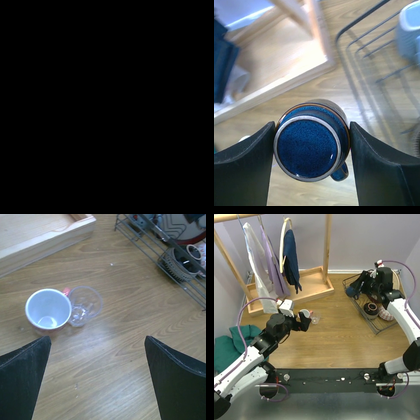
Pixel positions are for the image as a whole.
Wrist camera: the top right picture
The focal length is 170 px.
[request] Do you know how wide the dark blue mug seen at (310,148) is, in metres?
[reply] about 0.057 m
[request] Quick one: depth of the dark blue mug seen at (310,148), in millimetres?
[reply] about 120 mm
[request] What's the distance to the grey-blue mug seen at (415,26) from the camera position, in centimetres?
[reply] about 23.2 cm
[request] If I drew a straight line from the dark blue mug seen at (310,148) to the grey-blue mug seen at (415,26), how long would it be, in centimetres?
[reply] about 22.8 cm
